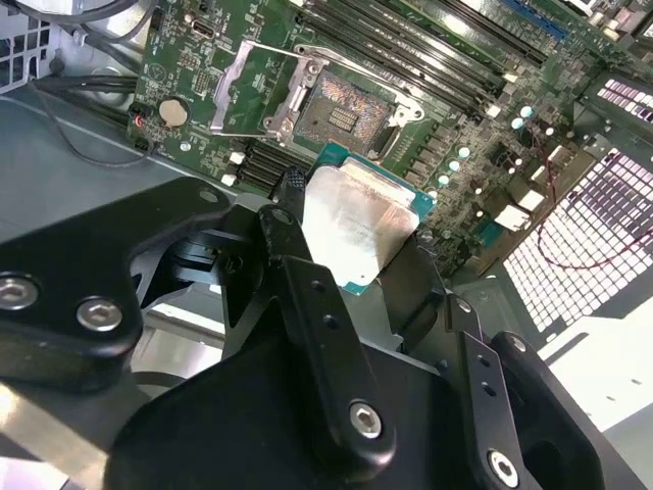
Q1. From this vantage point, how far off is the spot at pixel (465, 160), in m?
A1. 0.314

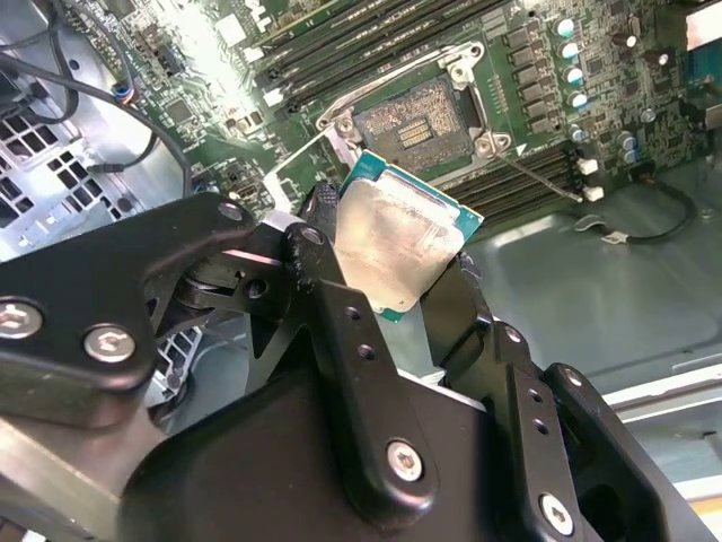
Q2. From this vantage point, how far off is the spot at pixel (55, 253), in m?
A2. 0.069

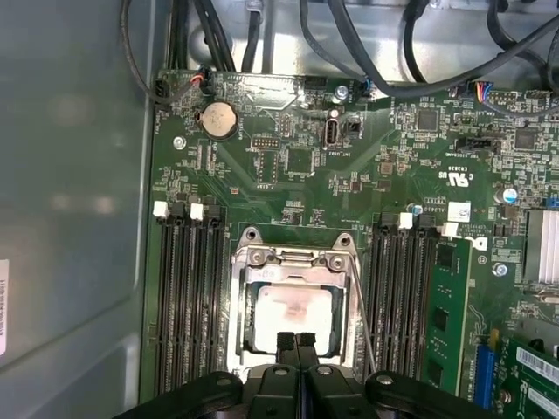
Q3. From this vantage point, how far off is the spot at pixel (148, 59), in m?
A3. 0.199

